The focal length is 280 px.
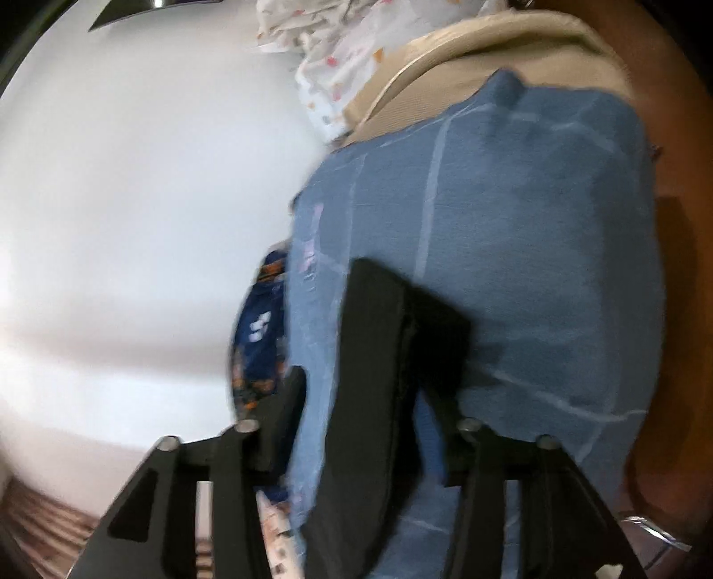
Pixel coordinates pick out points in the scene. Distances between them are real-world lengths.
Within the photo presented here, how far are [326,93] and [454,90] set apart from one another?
1.411 feet

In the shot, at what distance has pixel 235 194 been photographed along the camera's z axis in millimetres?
655

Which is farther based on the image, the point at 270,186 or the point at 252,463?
the point at 270,186

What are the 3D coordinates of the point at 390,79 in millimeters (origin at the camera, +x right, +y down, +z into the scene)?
(51, -323, 297)

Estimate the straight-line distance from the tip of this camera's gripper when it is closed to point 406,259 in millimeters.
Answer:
72

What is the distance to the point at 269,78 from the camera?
0.575 m

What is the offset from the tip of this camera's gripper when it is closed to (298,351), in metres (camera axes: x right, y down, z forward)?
(-0.100, 0.049, 0.344)

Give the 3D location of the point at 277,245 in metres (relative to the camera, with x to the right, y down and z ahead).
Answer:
(-0.214, -0.159, 0.726)

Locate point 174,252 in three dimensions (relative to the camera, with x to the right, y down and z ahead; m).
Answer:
(-0.500, -0.141, 0.632)

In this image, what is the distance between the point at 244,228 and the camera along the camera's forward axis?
27.03 inches

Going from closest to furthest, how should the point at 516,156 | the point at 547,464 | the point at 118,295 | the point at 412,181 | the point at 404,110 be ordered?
the point at 547,464
the point at 516,156
the point at 412,181
the point at 404,110
the point at 118,295

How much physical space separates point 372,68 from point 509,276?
44.5cm

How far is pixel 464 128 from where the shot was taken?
0.109 meters

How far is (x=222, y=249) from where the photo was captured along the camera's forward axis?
679 mm

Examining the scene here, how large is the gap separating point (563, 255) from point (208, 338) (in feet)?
2.723

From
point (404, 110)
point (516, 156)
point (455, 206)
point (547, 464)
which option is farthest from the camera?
point (404, 110)

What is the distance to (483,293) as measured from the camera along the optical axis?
107 millimetres

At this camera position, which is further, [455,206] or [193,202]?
[193,202]

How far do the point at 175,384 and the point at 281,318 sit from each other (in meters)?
0.460

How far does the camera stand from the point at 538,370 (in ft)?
0.287

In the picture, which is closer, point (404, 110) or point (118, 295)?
point (404, 110)

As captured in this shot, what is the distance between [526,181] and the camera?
86mm

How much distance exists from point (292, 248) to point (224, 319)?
324 millimetres

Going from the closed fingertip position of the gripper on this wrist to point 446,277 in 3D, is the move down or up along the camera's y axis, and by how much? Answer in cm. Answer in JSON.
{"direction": "up", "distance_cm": 4.9}

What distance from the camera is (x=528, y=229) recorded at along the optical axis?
0.087 m

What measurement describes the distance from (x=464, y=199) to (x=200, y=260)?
733 millimetres

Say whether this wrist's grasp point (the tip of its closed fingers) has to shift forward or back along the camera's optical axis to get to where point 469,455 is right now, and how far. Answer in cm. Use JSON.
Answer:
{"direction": "back", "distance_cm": 6.6}
